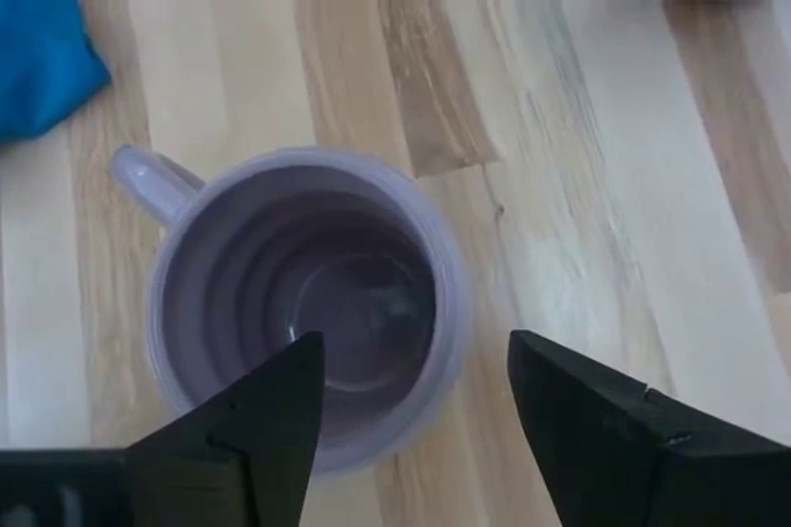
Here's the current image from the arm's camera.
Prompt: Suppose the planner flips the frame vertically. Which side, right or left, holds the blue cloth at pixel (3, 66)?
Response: left

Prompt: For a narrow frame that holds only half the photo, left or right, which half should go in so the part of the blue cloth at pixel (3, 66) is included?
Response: left

